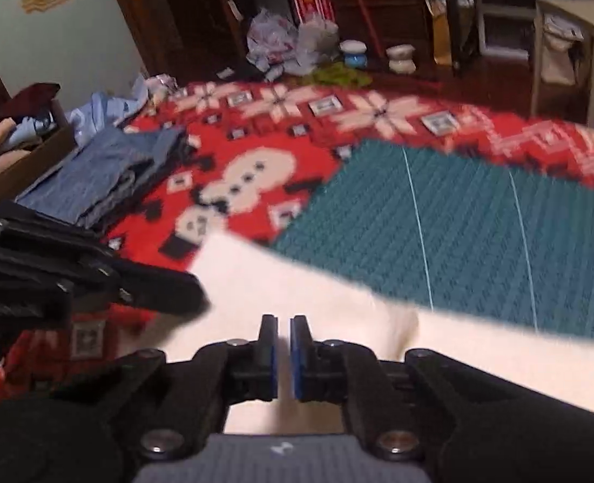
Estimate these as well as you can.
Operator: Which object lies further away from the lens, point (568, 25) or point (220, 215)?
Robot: point (568, 25)
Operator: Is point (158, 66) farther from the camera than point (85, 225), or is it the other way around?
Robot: point (158, 66)
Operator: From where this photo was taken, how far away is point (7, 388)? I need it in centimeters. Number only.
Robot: 22.9
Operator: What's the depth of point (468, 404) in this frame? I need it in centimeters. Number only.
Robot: 6.4
